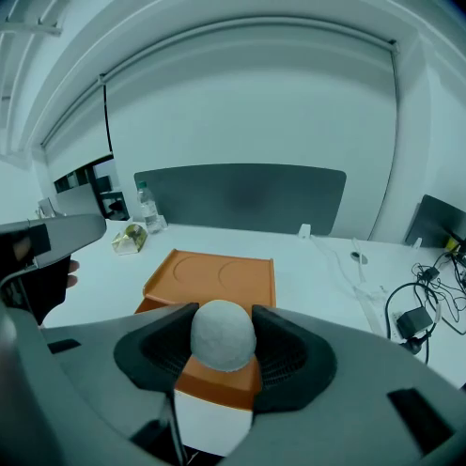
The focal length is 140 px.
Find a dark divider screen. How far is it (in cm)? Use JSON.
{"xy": [242, 193], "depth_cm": 49.3}
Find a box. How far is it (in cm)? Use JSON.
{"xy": [209, 279], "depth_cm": 28.7}
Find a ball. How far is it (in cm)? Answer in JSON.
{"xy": [224, 336], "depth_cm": 7.8}
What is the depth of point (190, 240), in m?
0.545
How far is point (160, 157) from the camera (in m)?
0.760
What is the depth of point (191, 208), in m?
0.580
